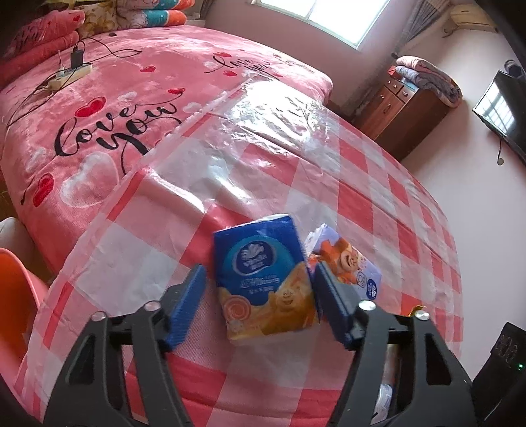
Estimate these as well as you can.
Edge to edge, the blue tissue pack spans 5.3 cm.
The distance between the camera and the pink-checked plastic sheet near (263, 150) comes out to 20.2 cm.
